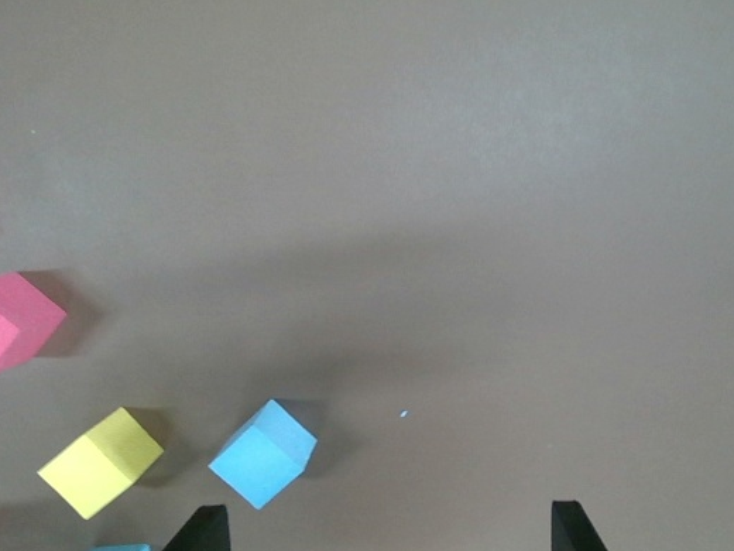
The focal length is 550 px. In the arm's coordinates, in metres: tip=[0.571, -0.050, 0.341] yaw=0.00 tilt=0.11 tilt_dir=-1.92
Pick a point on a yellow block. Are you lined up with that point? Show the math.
Yellow block: at (105, 459)
Spot straight below the gripper: (425, 297)
Gap right in the image ≈ -0.281 m
Gap up in the image ≈ -0.133 m
Image right, in the arm's axes = (cos(yaw), sin(yaw)) = (cos(0.00), sin(0.00)) = (1.000, 0.000)
Image up, in the arm's axes = (-sin(yaw), cos(yaw)) = (0.000, 1.000)
Move = gap right × image right + gap up × image up = -0.281 × (1.000, 0.000) + (-0.133) × (0.000, 1.000) = (-0.281, -0.133) m
Goal = tip + move = (0.571, -0.050) + (-0.281, -0.133) = (0.290, -0.183) m
Distance to move = √((-0.281)² + (-0.133)²) = 0.311 m
Lined up (within 0.02 m)? 0.311 ≥ 0.02, so no
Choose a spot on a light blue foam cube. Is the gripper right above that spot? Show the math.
Light blue foam cube: at (268, 452)
Spot straight below the gripper: (425, 297)
Gap right in the image ≈ -0.135 m
Gap up in the image ≈ -0.126 m
Image right, in the arm's axes = (cos(yaw), sin(yaw)) = (cos(0.00), sin(0.00)) = (1.000, 0.000)
Image up, in the arm's axes = (-sin(yaw), cos(yaw)) = (0.000, 1.000)
Move = gap right × image right + gap up × image up = -0.135 × (1.000, 0.000) + (-0.126) × (0.000, 1.000) = (-0.135, -0.126) m
Goal = tip + move = (0.571, -0.050) + (-0.135, -0.126) = (0.436, -0.176) m
Distance to move = √((-0.135)² + (-0.126)²) = 0.185 m
Lined up (within 0.02 m)? 0.185 ≥ 0.02, so no
